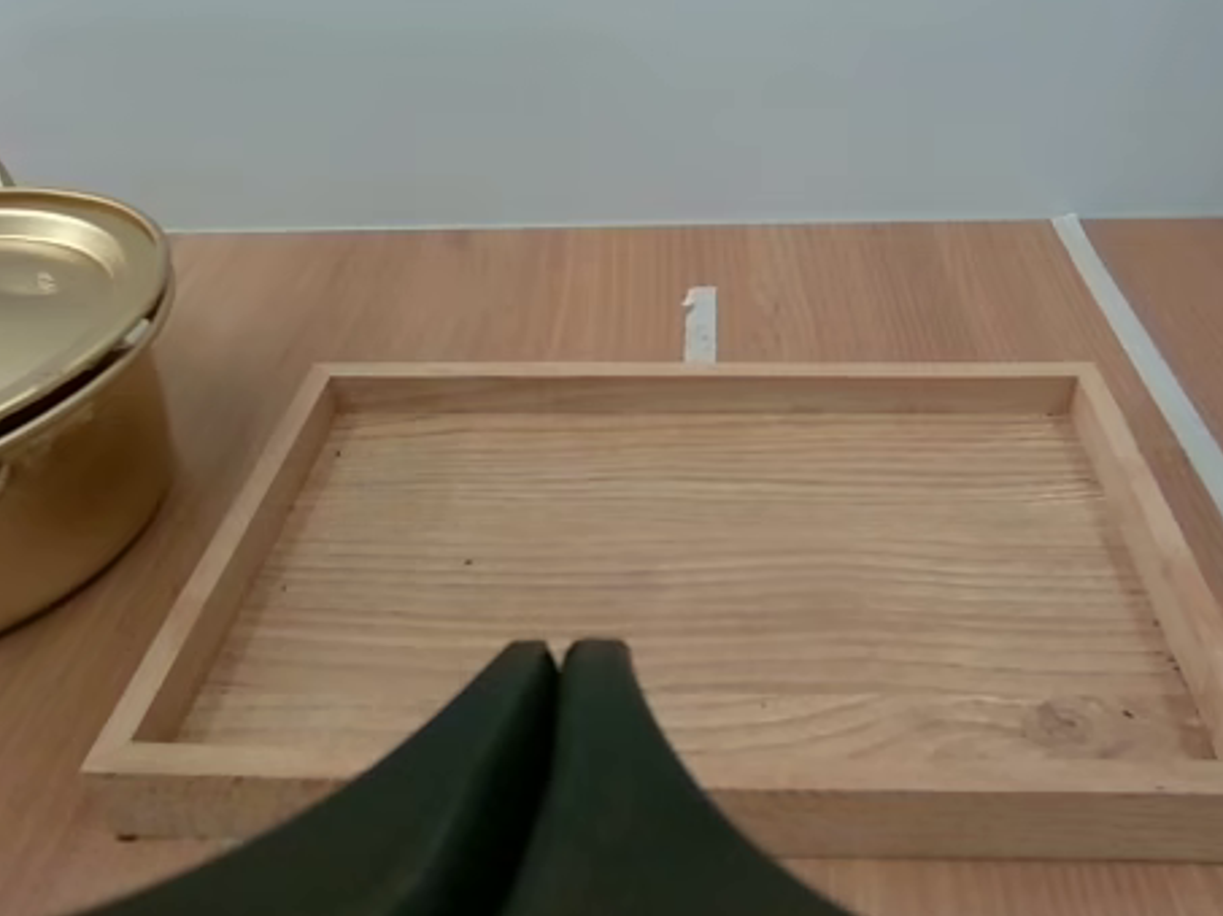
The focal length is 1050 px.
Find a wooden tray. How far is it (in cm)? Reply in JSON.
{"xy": [905, 593], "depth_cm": 28.2}
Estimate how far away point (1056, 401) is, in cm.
33.9
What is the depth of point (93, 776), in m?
0.227
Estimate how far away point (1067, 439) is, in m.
0.332
